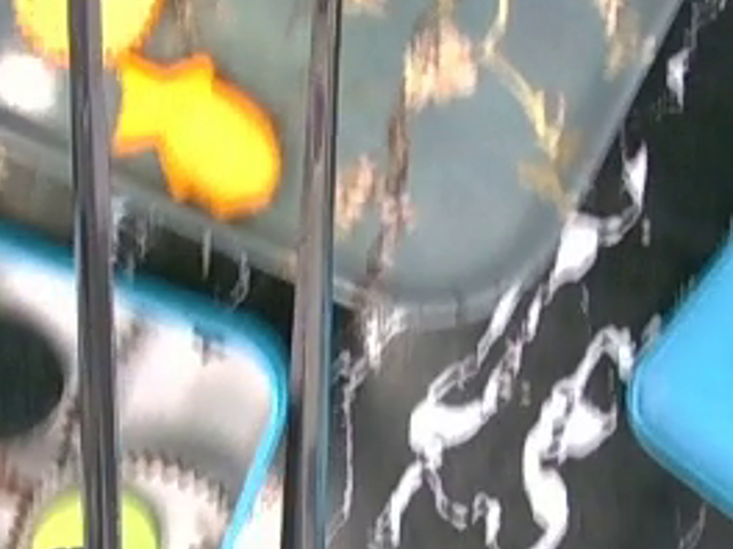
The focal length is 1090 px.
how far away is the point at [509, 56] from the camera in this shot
about 37.1cm
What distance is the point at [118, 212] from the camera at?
about 37.2cm
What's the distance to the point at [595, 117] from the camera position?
about 36.7cm
